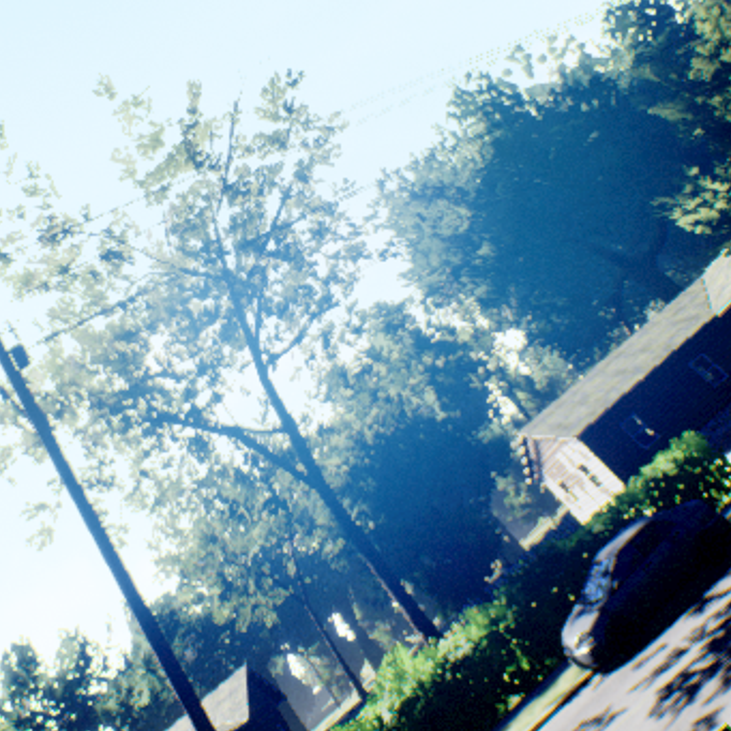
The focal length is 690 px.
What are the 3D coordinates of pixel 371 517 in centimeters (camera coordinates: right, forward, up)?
(-1, 5963, -1174)

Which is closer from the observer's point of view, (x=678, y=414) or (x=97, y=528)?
(x=97, y=528)

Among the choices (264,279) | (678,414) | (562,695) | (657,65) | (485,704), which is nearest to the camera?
(657,65)

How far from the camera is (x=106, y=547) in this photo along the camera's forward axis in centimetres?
969

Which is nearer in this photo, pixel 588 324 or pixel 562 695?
pixel 562 695

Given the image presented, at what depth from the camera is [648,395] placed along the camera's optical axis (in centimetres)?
3841

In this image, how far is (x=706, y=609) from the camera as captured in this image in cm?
1609

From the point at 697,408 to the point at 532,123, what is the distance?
33.5 m

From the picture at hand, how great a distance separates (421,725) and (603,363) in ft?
87.3

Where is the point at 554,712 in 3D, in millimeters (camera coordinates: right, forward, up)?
(4053, 18232, -7631)

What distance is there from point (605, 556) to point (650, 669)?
3572 millimetres

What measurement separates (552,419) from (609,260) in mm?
31805

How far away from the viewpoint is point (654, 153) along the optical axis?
192ft

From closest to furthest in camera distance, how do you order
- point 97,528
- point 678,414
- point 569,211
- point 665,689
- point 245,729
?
point 97,528, point 665,689, point 245,729, point 678,414, point 569,211

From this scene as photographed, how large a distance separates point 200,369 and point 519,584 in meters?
13.8

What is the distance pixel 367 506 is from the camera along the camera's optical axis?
60.3 m

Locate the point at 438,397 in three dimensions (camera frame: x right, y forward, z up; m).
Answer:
(7.63, 81.86, -2.88)

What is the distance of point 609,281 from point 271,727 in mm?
54997

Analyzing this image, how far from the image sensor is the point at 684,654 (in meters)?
14.7

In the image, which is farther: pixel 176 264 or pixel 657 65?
pixel 176 264

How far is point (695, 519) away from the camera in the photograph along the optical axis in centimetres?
1867

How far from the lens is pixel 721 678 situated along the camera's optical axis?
40.9ft

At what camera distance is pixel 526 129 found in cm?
6194
